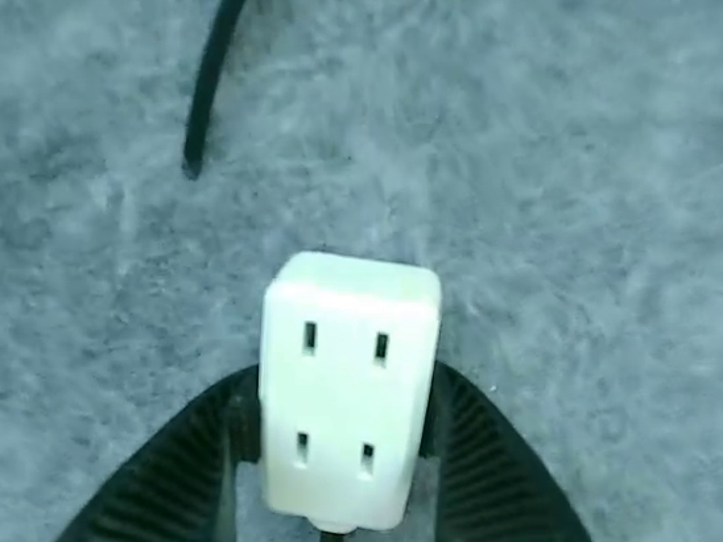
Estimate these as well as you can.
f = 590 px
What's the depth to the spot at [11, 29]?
11.1 centimetres
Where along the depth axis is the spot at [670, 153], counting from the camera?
11.6 centimetres
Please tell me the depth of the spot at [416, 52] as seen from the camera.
11.1 centimetres
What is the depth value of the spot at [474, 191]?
12.0 centimetres
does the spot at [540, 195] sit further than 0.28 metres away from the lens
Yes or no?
no
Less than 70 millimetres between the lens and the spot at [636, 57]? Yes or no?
no
